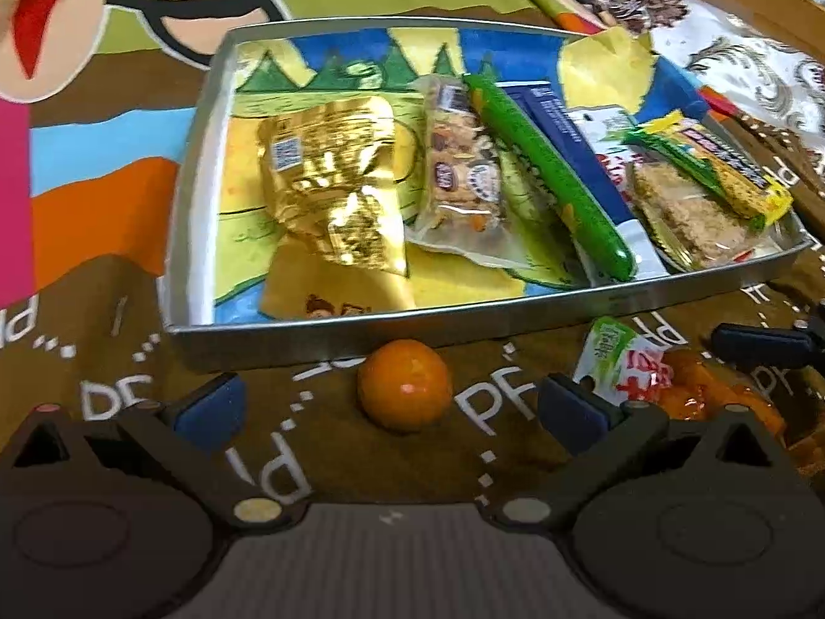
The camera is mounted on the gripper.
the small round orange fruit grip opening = 3.3cm
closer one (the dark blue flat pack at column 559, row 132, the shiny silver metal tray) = the shiny silver metal tray
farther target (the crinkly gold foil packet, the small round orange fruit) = the crinkly gold foil packet
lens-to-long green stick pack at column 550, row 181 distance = 20.0cm
